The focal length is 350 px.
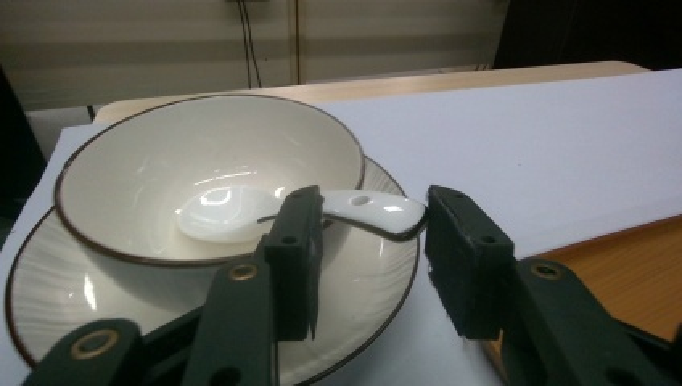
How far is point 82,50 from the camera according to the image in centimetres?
105.2

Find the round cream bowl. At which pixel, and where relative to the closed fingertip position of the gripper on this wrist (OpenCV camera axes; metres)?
(200, 161), offset (-0.083, -0.024, 0.067)

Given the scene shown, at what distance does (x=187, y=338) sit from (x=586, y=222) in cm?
25.3

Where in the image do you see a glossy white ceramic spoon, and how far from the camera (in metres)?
(349,206), 0.104 metres

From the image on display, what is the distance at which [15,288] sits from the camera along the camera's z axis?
0.134m

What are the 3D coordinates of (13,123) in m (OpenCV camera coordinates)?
(-0.820, -0.176, 0.867)

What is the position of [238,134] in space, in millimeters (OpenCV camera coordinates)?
(-54, -31, 184)

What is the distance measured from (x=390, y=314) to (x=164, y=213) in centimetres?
11.7

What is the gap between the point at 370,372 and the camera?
0.147 meters

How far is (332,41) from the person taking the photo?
54.00 inches

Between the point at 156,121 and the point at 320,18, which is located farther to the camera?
the point at 320,18

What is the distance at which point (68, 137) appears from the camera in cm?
27.9

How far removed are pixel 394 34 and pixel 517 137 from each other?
1.293 meters

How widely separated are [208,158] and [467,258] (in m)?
0.148

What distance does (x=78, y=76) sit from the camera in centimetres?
108.6

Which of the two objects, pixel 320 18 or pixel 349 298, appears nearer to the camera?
pixel 349 298

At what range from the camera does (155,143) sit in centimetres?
16.6

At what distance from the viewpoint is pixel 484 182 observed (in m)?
0.259
